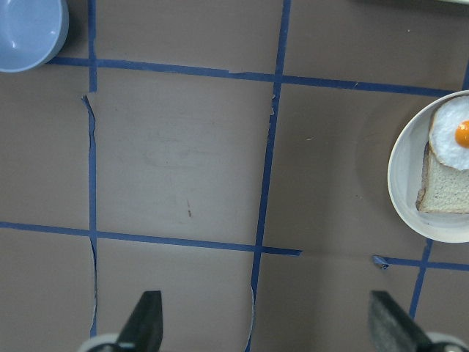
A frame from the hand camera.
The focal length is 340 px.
Query: alignment move for the bread near (x=443, y=193)? A rough figure will do.
Result: 257 mm to the right / 3 mm up
Query: Relative to where the hand is now, is the plate near (x=443, y=227) left or right?
Result: Right
